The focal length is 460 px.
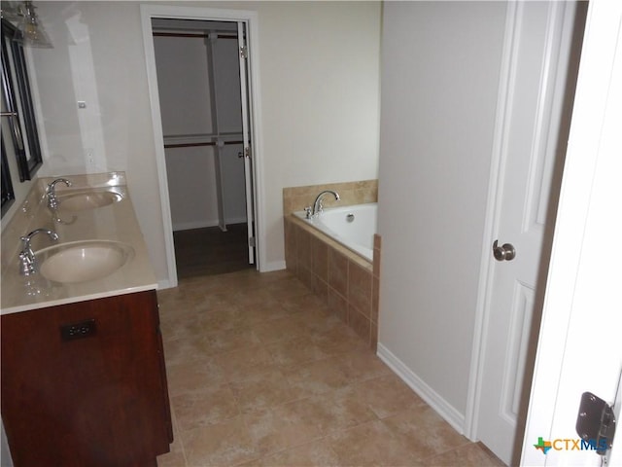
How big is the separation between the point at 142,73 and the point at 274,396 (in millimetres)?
2390

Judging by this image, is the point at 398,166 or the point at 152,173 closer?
the point at 398,166

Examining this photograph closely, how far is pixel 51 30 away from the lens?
2.97 metres

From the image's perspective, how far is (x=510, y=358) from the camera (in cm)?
178

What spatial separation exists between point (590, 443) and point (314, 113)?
3.38 meters

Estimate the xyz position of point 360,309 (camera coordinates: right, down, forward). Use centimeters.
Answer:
(31, 48, 286)

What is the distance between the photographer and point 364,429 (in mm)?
2102

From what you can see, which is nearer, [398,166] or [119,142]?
[398,166]

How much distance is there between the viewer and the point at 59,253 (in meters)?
1.92

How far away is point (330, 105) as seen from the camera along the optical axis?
382 cm

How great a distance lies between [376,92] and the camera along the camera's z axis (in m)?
3.95

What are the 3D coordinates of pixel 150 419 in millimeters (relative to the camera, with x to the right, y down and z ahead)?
(-613, 709, 1746)

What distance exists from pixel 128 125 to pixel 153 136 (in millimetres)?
178

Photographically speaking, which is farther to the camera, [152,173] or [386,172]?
[152,173]

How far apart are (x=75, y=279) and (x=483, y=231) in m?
1.68

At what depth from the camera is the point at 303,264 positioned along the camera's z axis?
12.1 ft

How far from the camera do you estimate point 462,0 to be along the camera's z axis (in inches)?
70.3

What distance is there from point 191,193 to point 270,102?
6.79 ft

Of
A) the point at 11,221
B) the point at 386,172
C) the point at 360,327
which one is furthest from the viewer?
the point at 360,327

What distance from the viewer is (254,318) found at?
3176 millimetres

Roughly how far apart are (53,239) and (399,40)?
182 cm

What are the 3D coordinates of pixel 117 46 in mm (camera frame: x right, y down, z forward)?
(-1331, -1285, 3146)

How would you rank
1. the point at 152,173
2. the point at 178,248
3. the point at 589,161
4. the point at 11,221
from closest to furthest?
the point at 589,161
the point at 11,221
the point at 152,173
the point at 178,248
